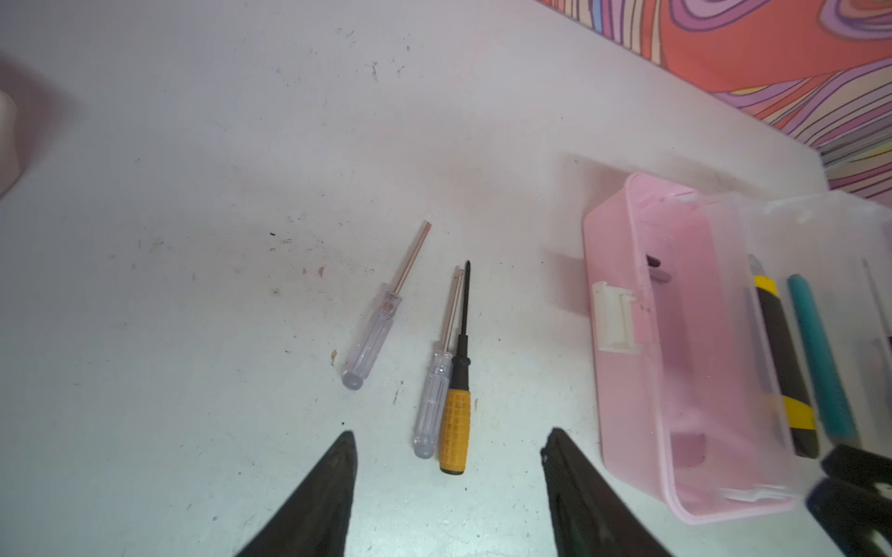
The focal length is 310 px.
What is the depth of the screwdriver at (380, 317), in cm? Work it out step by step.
Physical size ≈ 14.8 cm
Edge pixels: (348, 388), (426, 221)
Size in the image = sqrt((426 - 348)^2 + (388 - 221)^2) = 184 px
Distance from the camera = focal length * physical size / size in the image = 310 * 14.8 / 184 = 24.9 cm
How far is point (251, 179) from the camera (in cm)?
25.2
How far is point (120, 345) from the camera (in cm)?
20.1
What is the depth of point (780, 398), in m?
0.25
